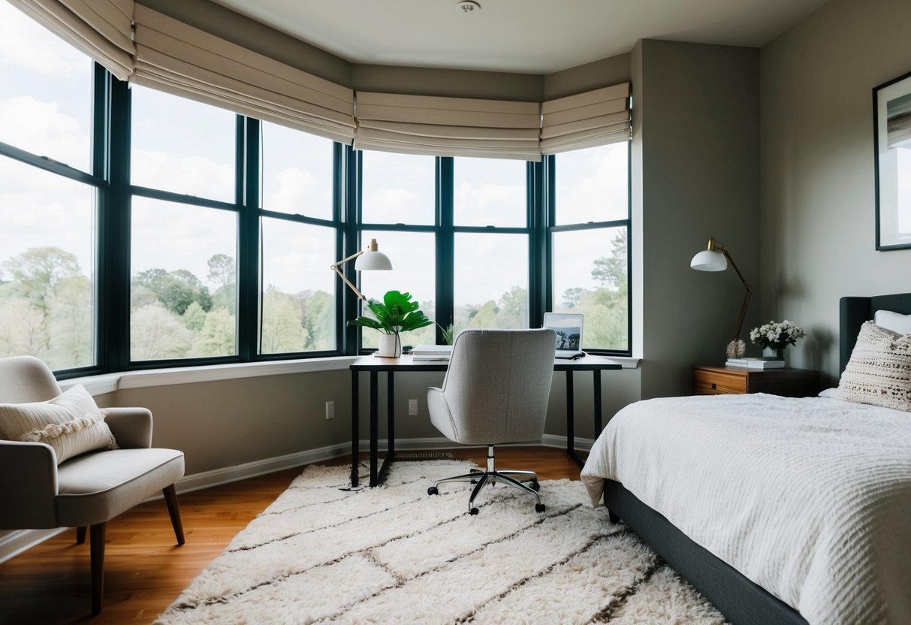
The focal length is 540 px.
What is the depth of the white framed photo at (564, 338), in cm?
334.2
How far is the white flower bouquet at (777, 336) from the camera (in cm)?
308.8
